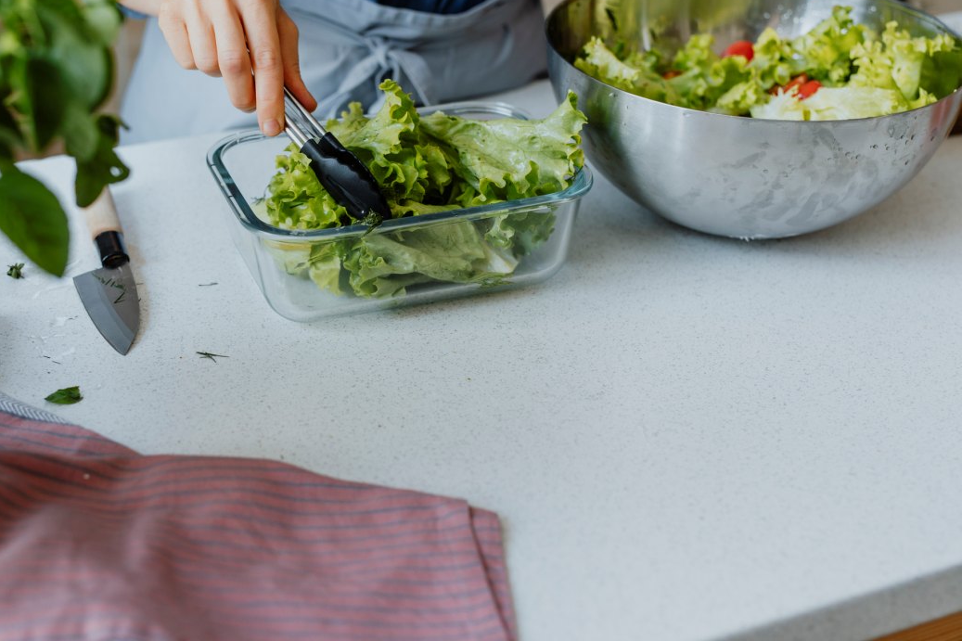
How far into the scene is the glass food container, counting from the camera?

Estimated at 0.914 metres.

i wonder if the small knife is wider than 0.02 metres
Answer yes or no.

Yes.

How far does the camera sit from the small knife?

About 0.981 metres.

